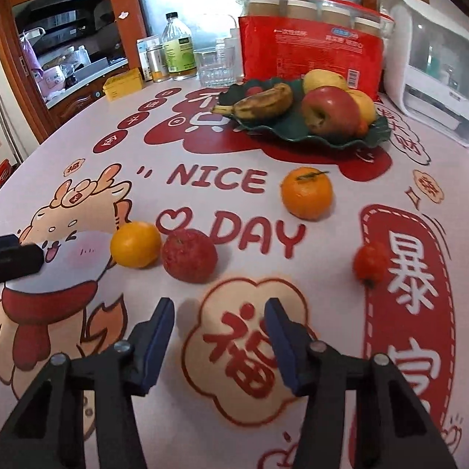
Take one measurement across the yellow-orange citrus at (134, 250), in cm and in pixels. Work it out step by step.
Actual size: about 3.1 cm
Edge pixels: (134, 268), (136, 221)
Size in pixels = sqrt((136 - 134)^2 + (268 - 221)^2) = 47 px
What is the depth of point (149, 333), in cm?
8.7
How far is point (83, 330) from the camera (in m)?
0.130
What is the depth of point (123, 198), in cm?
20.0
